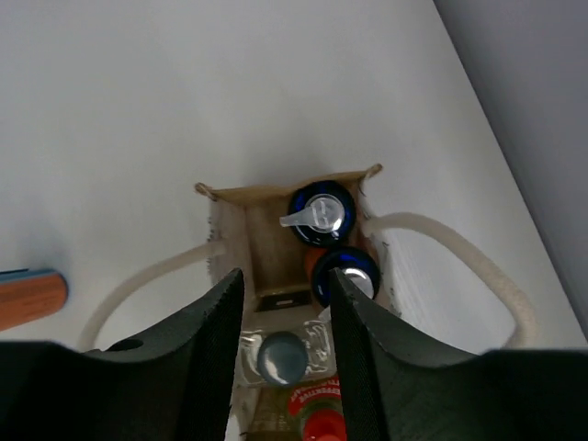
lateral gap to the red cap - 0.9 inches to the right
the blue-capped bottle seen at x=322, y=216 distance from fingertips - 4.0 inches
